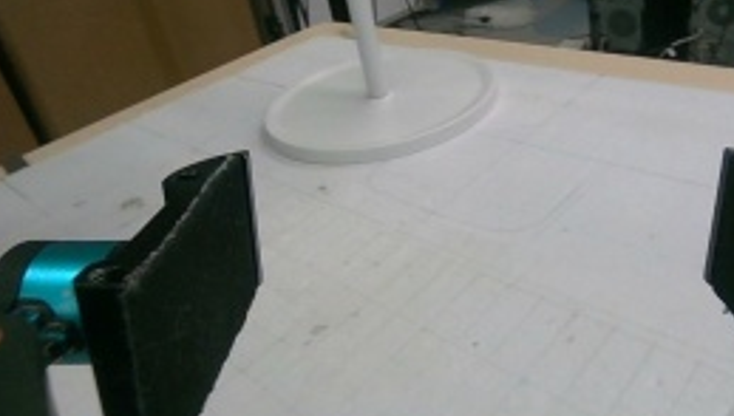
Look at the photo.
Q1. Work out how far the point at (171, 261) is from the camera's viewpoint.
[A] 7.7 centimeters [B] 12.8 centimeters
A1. A

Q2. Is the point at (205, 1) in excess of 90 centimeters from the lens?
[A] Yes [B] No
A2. A

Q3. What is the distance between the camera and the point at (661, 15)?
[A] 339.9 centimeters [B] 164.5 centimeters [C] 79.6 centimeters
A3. B

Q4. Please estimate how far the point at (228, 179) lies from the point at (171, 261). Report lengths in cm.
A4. 2.0 centimeters

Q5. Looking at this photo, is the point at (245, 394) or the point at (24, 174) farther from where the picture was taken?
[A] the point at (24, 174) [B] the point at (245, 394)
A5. A

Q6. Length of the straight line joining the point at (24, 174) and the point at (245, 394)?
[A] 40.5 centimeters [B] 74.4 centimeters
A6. A

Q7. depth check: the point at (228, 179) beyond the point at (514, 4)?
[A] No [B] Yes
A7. A

